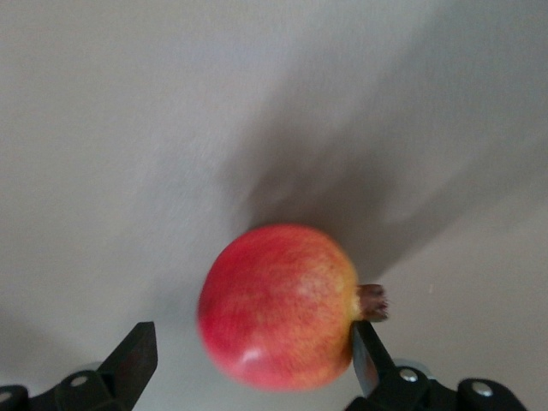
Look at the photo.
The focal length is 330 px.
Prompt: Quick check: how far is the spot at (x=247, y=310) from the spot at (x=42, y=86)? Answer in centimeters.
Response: 15.4 centimeters

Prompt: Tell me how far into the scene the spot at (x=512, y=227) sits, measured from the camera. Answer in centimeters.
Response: 16.3 centimeters

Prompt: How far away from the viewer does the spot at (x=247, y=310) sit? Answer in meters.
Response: 0.132 meters

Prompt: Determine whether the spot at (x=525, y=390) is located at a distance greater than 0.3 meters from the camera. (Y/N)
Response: N

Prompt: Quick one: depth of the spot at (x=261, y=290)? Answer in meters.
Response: 0.133 meters

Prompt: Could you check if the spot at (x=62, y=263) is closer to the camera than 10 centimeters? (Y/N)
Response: N

